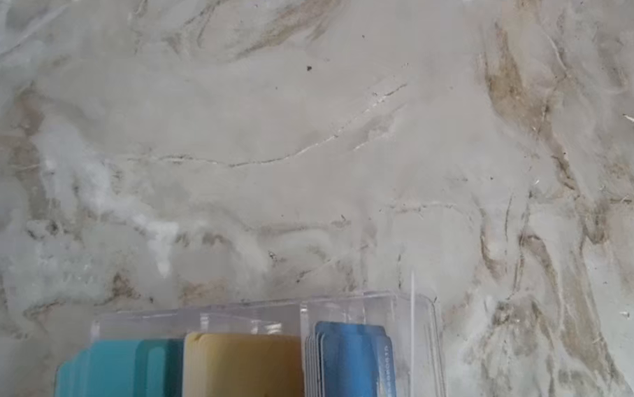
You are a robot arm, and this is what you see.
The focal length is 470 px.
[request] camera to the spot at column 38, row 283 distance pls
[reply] Around 250 millimeters.
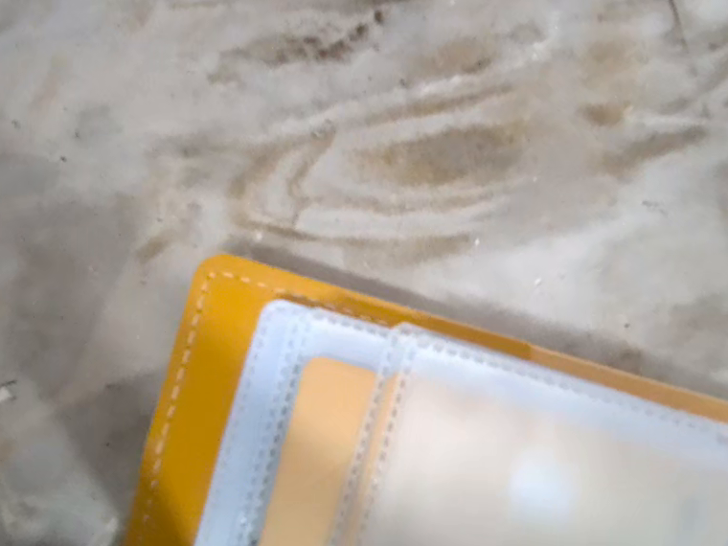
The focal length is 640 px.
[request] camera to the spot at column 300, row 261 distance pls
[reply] Around 118 millimeters.
